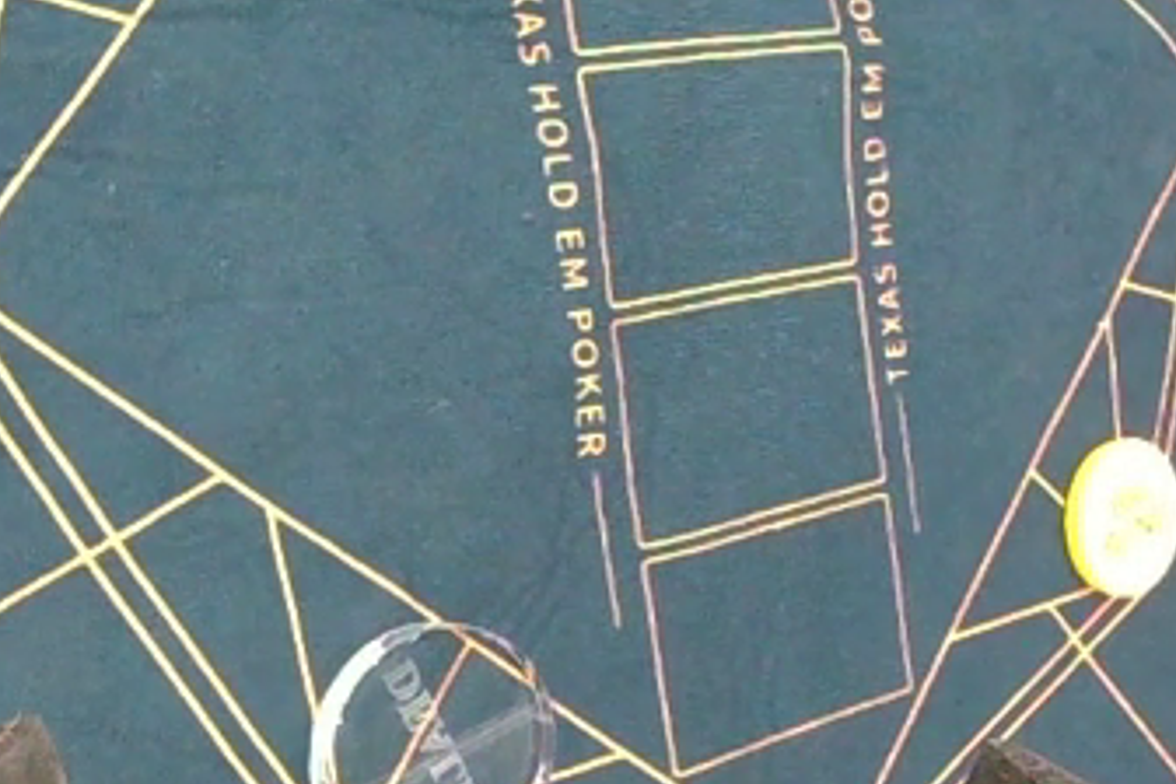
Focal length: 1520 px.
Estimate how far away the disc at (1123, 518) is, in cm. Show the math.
Real size ≈ 5.1 cm
Opposite edges: (1123, 439), (1123, 596)
Apparent size = 596 − 439 = 157 px
Depth = focal length × real size ÷ apparent size = 1520 × 5.1 ÷ 157 = 49.4 cm
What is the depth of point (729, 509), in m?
0.412
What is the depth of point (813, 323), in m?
0.423
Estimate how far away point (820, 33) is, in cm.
41.5
